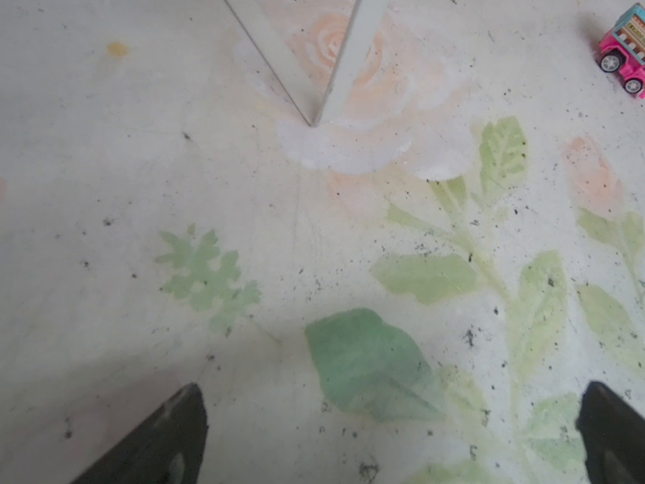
(1) Give me the range from the camera to the table seen at (44, 160).
Solution: Approximately 5.1 in
(2) Which of the spot at pixel (163, 313) and the spot at pixel (405, 129) is at the greater distance from the camera?
Solution: The spot at pixel (405, 129)
(3) Tell me if the spot at pixel (396, 104) is beyond 3 in from the camera.
Solution: Yes
(4) In this photo, does the spot at pixel (426, 351) lie less than 10 in from the point the shot was taken from?
Solution: Yes
(5) Estimate how far from the lens the spot at pixel (10, 128) is.
Solution: Approximately 5.1 in
